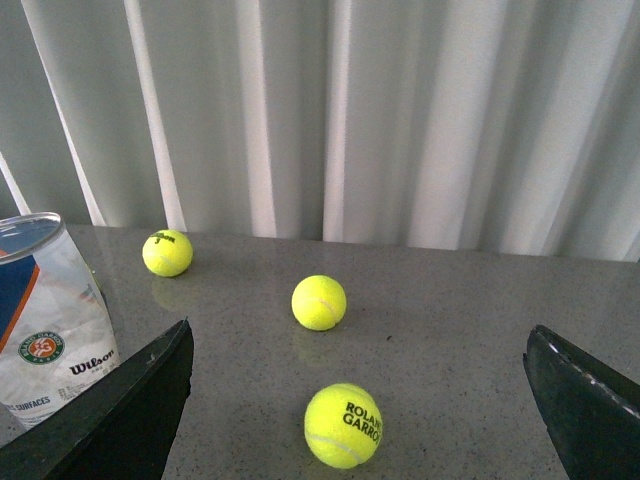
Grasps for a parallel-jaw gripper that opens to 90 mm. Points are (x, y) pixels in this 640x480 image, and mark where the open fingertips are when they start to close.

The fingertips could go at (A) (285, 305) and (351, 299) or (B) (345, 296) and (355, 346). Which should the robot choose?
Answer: A

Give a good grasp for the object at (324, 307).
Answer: [[284, 303], [353, 304]]

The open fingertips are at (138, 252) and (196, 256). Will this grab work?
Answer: Yes

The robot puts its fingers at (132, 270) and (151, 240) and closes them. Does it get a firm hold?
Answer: No

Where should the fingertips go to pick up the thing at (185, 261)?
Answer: [[138, 254], [195, 256]]

